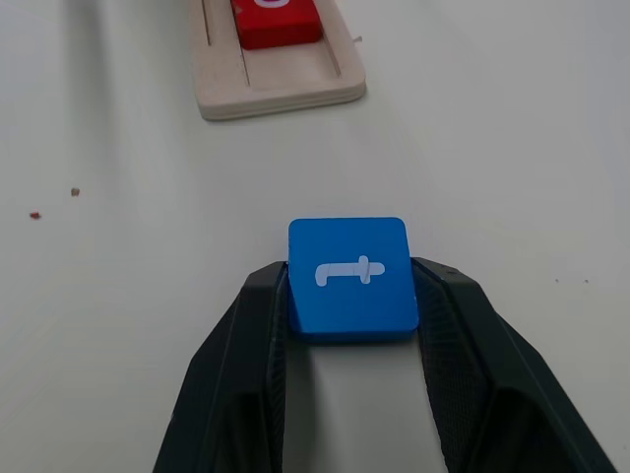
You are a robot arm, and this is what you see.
Given 100 mm, is the spot at column 498, row 441 nearer the camera than that? True or false? -> True
In this picture, how far from the camera is the spot at column 212, row 64? A rough figure will do. Tell me briefly. -> It's about 136 mm away.
Please tell me the depth of the spot at column 346, row 84 as seen from the camera. A rough figure will do. Tell me briefly. -> Depth: 134 mm.
Along the viewing direction, how far away is the spot at column 242, row 64? A rough figure will do. Tell me briefly. -> I'd estimate 137 mm.
Say the depth of the spot at column 198, row 90. A rough figure will do. Tell me briefly. -> Approximately 130 mm.
Would the spot at column 78, row 63 be farther from the viewpoint than the spot at column 535, row 362? True or false? -> True
